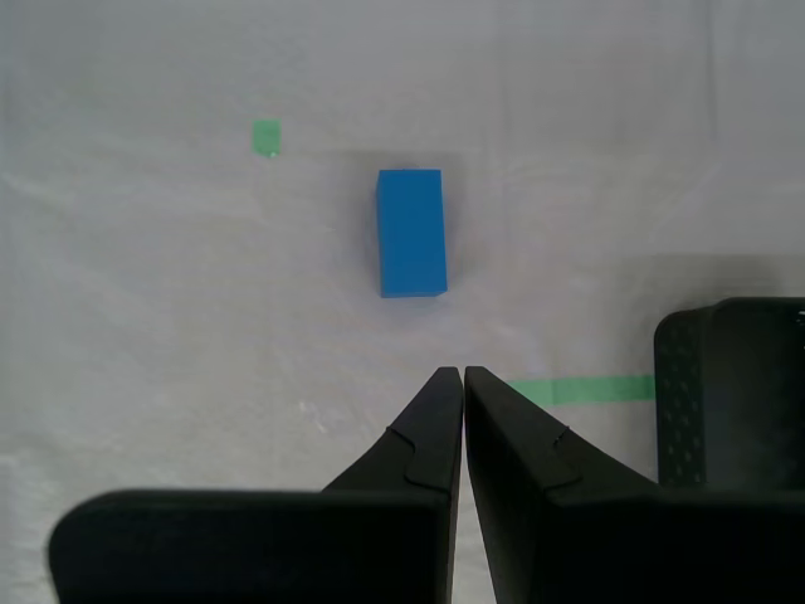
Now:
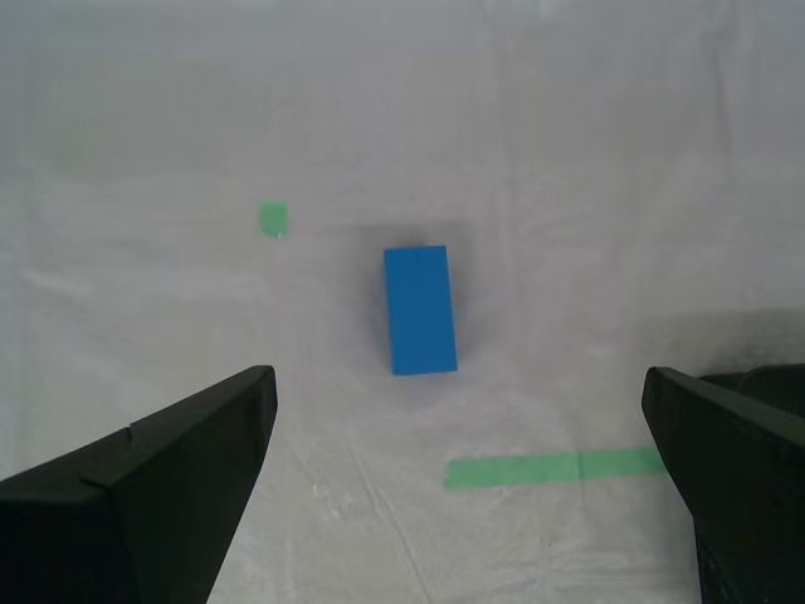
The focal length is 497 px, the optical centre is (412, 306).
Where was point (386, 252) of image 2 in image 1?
[381, 172]
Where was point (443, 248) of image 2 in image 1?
[438, 172]
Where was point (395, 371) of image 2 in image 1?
[384, 293]
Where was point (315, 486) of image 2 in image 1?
[302, 402]
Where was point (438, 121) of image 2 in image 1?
[434, 49]
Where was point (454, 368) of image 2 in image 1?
[444, 289]
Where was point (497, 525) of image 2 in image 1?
hidden
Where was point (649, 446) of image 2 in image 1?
[623, 375]
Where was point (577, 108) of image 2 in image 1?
[572, 46]
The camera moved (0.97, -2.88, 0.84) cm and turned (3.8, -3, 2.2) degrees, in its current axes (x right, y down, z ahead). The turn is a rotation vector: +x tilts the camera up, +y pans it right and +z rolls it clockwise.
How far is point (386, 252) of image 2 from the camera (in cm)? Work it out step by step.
Same point in image 1: (381, 172)
Lens distortion: small
Corrected for the turn = (381, 172) rotated by (-3.8, 3, -2.2) degrees = (403, 208)
Disparity in y = 208 - 252 = -44 px
Pixels from centre = 208 - 306 = -98 px
Depth = (focal length * move down - pixels from centre * move ahead) / disparity = (497 * (-2.88) - (-98) * 0.84) / (-44) = (-1431.36 - (-82.32)) / (-44) = -1349.04 / (-44) = 30.7 cm
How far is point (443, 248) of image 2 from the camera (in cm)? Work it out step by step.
Same point in image 1: (438, 172)
Lens distortion: small
Corrected for the turn = (438, 172) rotated by (-3.8, 3, -2.2) degrees = (459, 205)
Disparity in y = 205 - 248 = -43 px
Pixels from centre = 205 - 306 = -101 px
Depth = (focal length * move down - pixels from centre * move ahead) / disparity = (497 * (-2.88) - (-101) * 0.84) / (-43) = (-1431.36 - (-84.84)) / (-43) = -1346.52 / (-43) = 31.3 cm
